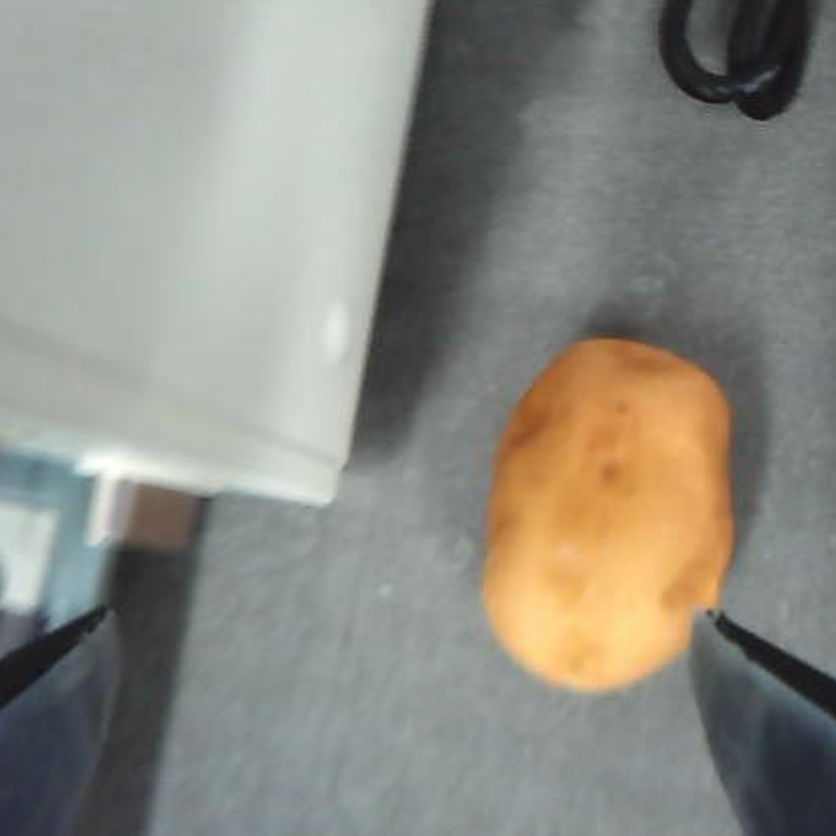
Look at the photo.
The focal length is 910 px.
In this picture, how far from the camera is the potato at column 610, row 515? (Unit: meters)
Approx. 0.226 meters.
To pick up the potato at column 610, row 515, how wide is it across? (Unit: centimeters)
Approx. 6.3 centimeters.
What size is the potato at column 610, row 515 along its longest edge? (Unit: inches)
Approx. 3.6 inches.
